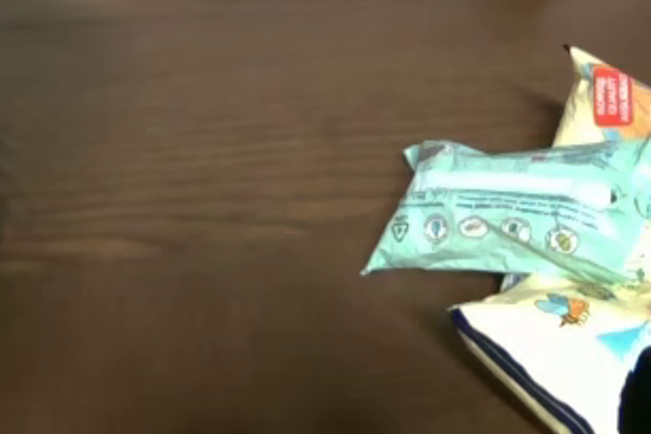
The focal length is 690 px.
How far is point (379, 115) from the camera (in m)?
0.406
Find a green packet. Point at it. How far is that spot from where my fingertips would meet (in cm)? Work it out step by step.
Where the fingertips would meet: at (281, 386), depth ≈ 9.5 cm
Green packet: at (535, 211), depth ≈ 28.4 cm
Ahead = object depth - fingertip depth = 28.4 - 9.5 = 18.9 cm
Right of the fingertips ≈ 10.3 cm
Down from the fingertips ≈ -0.5 cm
Total distance = √(ahead² + right² + down²) = √(18.9² + 10.3² + (-0.5)²) = 21.5 cm
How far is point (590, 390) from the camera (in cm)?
22.8
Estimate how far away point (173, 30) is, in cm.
48.7
